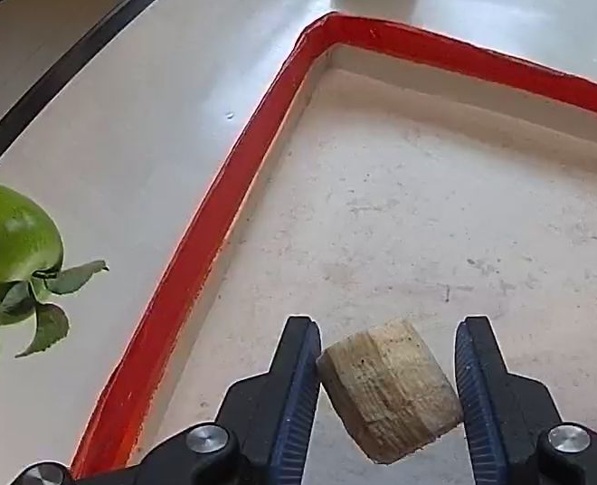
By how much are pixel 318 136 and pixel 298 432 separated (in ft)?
0.533

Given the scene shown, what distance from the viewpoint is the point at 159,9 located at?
0.815ft

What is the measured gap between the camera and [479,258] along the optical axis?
0.203m

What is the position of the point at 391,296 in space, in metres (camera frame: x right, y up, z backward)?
(0.032, -0.019, -0.193)

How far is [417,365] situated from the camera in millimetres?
108

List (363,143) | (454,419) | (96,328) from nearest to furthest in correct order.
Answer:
(454,419), (96,328), (363,143)

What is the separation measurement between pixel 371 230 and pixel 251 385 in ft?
0.390

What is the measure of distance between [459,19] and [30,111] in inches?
9.29

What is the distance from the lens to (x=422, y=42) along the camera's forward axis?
23.5 centimetres

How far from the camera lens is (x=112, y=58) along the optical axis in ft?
0.750

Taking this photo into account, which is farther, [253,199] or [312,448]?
[253,199]

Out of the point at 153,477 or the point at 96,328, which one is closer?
the point at 153,477

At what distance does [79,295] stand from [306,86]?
0.436ft

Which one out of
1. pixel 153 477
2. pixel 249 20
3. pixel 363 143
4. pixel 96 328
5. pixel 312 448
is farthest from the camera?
pixel 249 20

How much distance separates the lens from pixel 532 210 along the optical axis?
21.5 cm

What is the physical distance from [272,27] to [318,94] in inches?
2.31

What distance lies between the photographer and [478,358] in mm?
101

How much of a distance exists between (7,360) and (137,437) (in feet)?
0.184

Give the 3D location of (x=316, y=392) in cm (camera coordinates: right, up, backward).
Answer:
(0.3, -3.1, -11.1)

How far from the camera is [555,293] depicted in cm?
19.5

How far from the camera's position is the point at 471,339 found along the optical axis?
0.356ft

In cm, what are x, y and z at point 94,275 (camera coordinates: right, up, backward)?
(-7.5, -1.3, -19.4)

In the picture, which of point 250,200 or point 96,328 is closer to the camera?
point 96,328
